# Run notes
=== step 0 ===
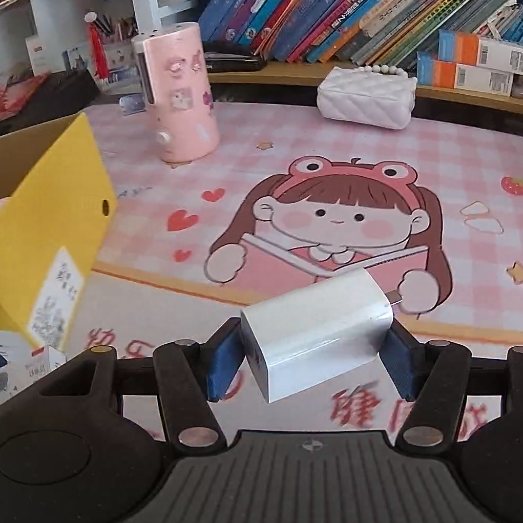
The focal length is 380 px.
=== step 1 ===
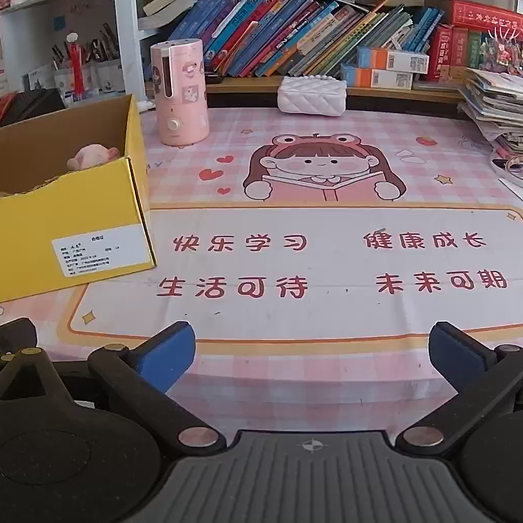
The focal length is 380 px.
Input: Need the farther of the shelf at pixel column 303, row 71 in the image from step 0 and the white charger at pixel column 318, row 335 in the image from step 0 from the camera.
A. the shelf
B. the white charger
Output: A
